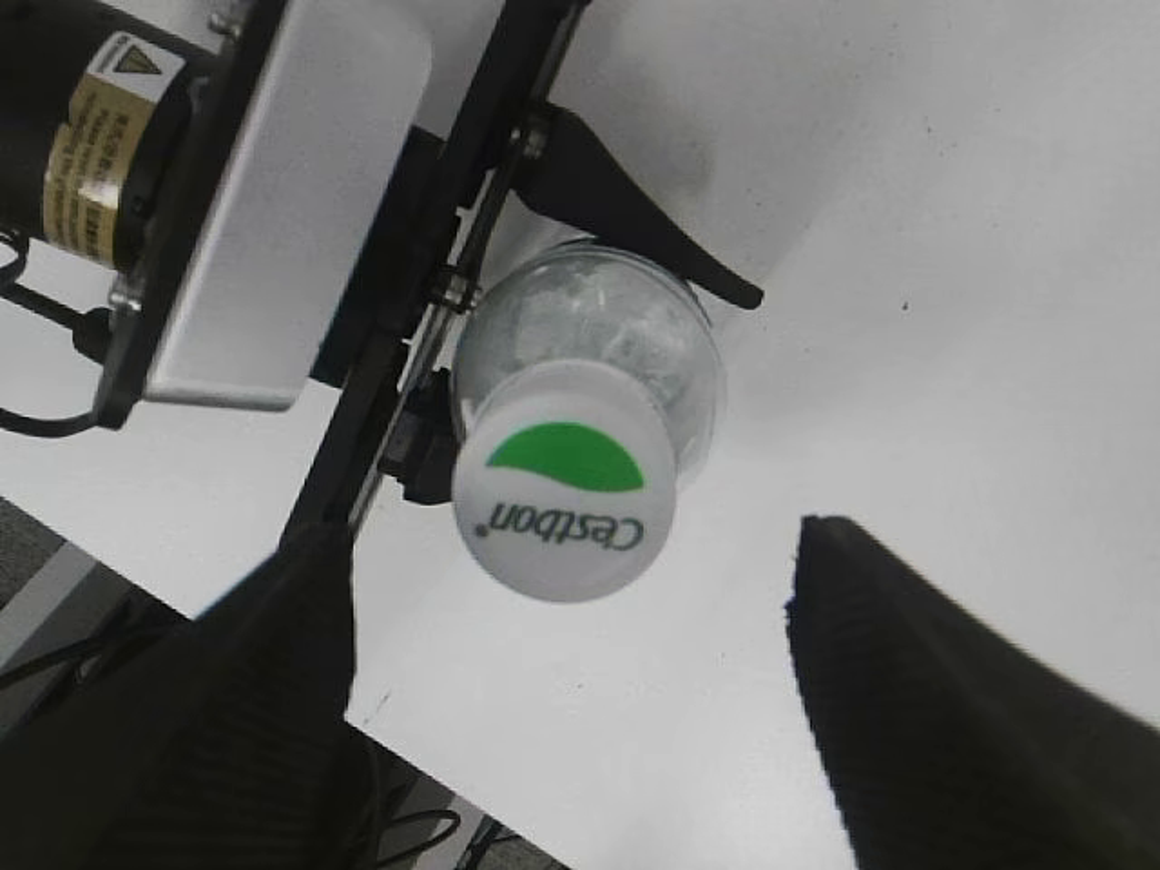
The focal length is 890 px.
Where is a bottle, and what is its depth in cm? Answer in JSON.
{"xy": [589, 376], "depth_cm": 12.8}
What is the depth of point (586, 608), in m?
0.307
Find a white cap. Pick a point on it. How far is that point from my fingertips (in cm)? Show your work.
Where the fingertips would meet: at (576, 588), depth ≈ 12.1 cm
White cap: at (566, 472), depth ≈ 11.8 cm
Forward = object depth - fingertip depth = 11.8 - 12.1 = -0.3 cm
Right of the fingertips ≈ -0.1 cm
Down from the fingertips ≈ -1.6 cm
Straight-line distance = √(forward² + right² + down²) = √((-0.3)² + (-0.1)² + (-1.6)²) = 1.6 cm
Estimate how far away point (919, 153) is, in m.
0.267
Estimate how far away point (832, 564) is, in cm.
10.4
